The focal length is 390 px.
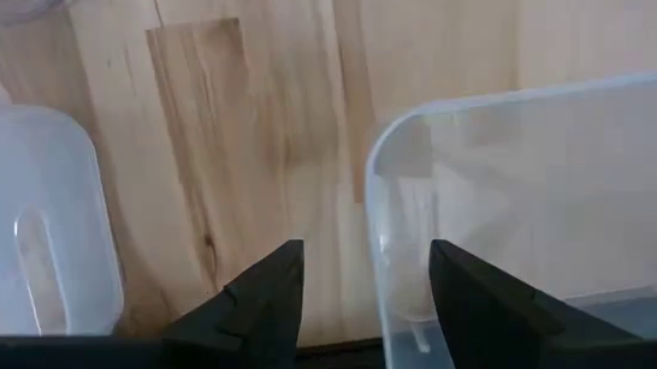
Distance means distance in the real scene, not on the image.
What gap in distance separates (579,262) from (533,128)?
3.75 inches

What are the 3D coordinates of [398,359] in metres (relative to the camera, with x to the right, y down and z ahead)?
(0.043, 0.106, 0.232)

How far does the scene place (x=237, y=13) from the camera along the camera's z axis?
0.645ft

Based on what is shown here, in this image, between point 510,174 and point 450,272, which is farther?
point 510,174

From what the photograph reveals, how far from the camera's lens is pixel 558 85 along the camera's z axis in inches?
8.26

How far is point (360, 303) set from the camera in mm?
240

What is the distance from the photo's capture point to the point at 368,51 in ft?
0.670

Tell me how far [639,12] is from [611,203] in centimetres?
10.7

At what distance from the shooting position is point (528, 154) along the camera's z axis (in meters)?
0.219

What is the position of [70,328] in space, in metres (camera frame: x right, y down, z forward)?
(-0.153, 0.086, 0.230)

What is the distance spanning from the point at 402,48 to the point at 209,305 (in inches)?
6.92

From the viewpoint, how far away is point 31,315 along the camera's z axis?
22.9 centimetres

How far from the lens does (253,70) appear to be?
0.204 m

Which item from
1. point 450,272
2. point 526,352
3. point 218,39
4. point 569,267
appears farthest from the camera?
point 569,267

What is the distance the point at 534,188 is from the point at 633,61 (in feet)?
0.279

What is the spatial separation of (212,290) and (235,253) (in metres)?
0.027

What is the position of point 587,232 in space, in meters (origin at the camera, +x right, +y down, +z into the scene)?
(0.160, 0.030, 0.235)

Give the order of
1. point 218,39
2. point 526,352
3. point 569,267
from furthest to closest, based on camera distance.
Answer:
point 569,267 → point 218,39 → point 526,352

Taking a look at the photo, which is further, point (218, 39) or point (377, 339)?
point (377, 339)

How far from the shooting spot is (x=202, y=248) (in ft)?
0.739

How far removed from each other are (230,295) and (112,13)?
18.3 cm

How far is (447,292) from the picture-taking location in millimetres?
93

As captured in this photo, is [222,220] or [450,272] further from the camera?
[222,220]
